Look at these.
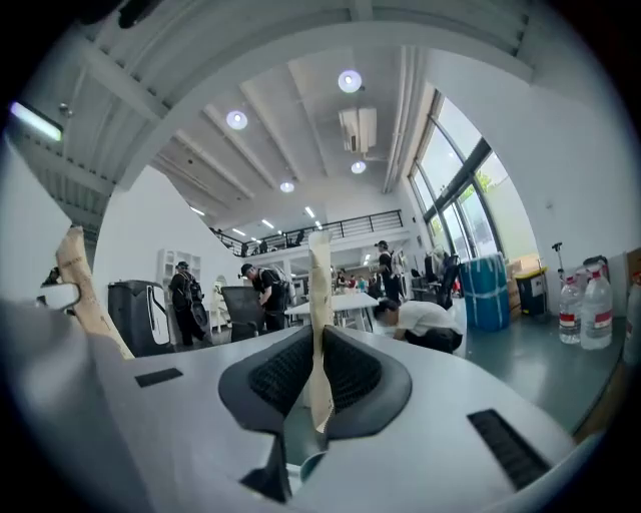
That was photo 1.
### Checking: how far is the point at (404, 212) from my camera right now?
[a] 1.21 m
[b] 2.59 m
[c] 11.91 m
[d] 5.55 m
d

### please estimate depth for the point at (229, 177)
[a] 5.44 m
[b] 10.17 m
a

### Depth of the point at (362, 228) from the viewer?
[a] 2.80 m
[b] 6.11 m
b

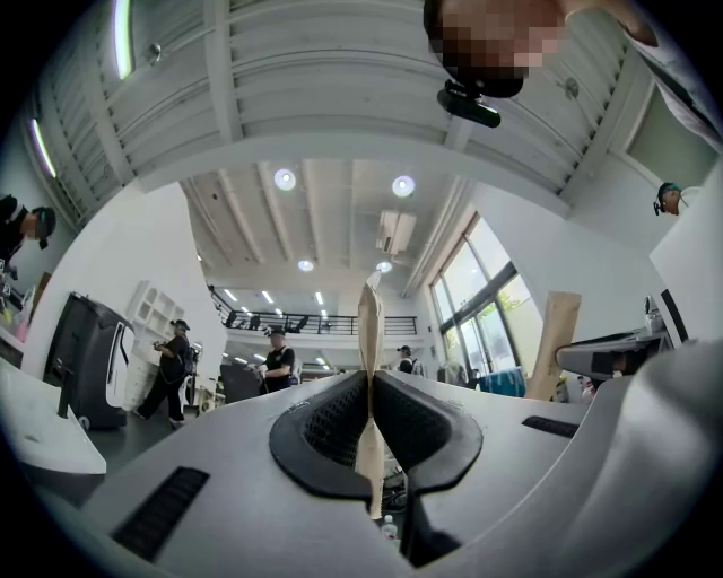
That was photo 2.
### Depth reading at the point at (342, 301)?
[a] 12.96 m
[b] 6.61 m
b

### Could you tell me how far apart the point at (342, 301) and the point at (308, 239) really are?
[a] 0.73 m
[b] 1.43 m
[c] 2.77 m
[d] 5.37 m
c

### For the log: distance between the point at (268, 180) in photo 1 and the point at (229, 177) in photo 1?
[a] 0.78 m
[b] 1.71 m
b

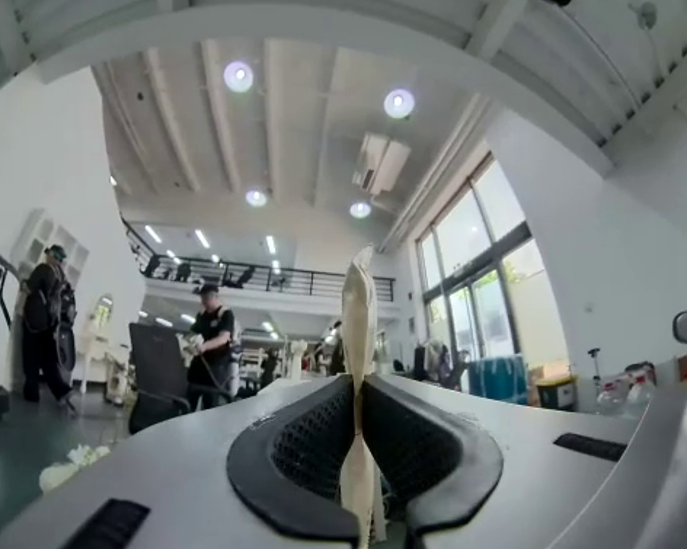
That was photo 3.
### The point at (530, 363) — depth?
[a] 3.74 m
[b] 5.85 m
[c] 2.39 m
c

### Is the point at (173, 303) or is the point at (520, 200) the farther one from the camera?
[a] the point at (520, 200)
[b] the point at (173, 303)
b

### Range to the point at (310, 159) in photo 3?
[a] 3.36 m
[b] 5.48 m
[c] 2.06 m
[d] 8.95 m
b

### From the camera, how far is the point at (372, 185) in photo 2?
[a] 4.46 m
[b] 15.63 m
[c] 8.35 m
a

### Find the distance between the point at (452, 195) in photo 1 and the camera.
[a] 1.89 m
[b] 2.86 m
b

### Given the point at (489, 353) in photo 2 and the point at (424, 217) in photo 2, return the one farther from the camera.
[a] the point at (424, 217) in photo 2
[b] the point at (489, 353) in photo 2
a

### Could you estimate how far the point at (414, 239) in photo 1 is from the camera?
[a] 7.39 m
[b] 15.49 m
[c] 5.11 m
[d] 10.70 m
c

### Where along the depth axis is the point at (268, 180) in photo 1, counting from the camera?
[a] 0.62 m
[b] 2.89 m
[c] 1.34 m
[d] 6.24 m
d

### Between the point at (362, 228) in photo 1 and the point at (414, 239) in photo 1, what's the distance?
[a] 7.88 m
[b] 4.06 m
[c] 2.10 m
c

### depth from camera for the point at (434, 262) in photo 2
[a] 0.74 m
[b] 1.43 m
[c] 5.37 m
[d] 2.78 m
c

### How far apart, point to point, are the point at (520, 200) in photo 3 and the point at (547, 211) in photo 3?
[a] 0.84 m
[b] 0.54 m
b

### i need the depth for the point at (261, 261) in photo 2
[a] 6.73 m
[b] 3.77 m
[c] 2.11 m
a

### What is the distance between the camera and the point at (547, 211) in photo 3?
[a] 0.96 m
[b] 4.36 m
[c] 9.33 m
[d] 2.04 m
d

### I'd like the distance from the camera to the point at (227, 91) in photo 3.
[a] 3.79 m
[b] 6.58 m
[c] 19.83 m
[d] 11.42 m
a

